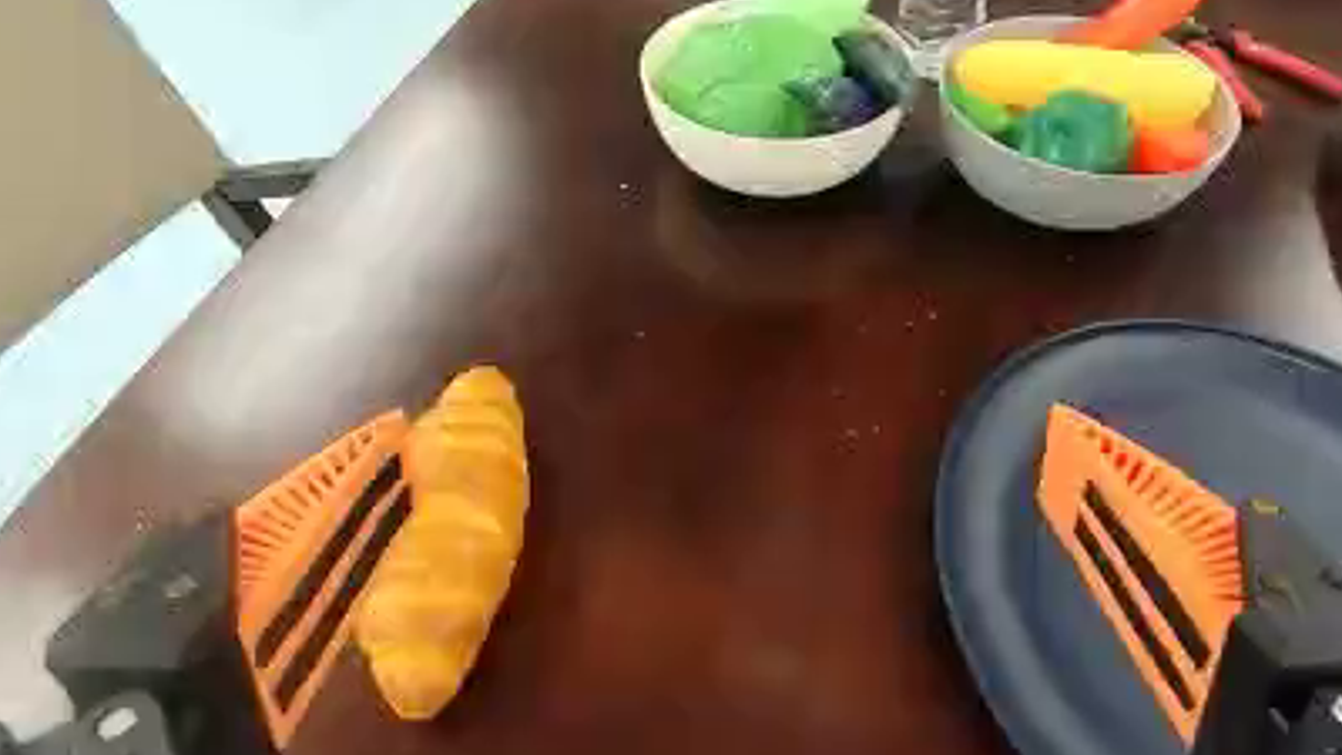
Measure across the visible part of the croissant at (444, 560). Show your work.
True span ≈ 14.0 cm
Opposite edges: (402, 717), (496, 370)
Apparent span = √((496 - 402)² + (717 - 370)²) = 360 px
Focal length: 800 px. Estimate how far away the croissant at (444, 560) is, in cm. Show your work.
Distance from the camera = focal length · true span / apparent span = 800 · 14.0 / 360 = 31.1 cm
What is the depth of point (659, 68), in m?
0.492
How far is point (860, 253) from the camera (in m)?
0.461
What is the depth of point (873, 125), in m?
0.447
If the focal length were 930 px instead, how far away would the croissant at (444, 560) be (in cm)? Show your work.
Distance from the camera = focal length · true span / apparent span = 930 · 14.0 / 360 = 36.2 cm
